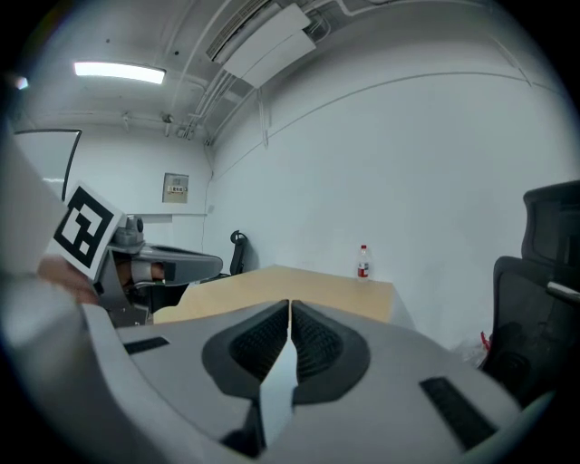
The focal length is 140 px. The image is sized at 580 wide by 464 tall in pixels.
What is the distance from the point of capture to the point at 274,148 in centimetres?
131.8

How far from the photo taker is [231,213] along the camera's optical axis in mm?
1888

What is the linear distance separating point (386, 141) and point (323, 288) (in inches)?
39.18

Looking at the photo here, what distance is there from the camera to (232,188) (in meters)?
1.884

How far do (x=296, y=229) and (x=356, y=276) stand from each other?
1.942 feet

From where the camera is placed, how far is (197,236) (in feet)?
7.714

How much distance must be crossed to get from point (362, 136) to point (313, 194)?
0.553m

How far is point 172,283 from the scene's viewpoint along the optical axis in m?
0.109

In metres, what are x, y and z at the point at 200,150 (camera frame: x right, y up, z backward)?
(-1.926, 1.689, -2.308)

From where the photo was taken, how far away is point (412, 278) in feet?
2.029

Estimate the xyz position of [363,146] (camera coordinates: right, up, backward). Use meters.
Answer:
(0.477, 0.571, -0.771)

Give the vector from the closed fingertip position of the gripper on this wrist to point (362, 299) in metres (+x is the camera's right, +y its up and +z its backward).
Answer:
(0.341, -0.276, -0.473)

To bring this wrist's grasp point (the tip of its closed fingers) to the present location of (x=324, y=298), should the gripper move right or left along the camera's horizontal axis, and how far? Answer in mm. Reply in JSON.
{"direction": "right", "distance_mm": 167}

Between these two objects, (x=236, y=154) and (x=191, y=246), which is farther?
(x=191, y=246)

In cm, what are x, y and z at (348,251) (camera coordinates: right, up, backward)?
(37.5, -13.5, -87.8)

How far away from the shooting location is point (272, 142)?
1337 mm

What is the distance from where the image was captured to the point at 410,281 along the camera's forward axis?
2.060 feet

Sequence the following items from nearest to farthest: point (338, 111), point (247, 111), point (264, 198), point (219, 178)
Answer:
point (338, 111)
point (264, 198)
point (247, 111)
point (219, 178)

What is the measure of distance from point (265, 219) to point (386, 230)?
1100 mm

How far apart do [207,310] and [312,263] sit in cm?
78.1

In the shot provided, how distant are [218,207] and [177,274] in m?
2.433

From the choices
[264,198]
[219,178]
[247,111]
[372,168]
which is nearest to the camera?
[372,168]

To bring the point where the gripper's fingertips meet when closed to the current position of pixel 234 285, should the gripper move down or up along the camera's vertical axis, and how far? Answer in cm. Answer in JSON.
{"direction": "down", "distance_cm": 30.2}

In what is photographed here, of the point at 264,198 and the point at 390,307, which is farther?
the point at 264,198

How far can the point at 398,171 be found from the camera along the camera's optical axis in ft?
2.151

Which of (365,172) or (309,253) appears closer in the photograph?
(365,172)

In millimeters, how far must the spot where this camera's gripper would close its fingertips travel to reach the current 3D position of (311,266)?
1004
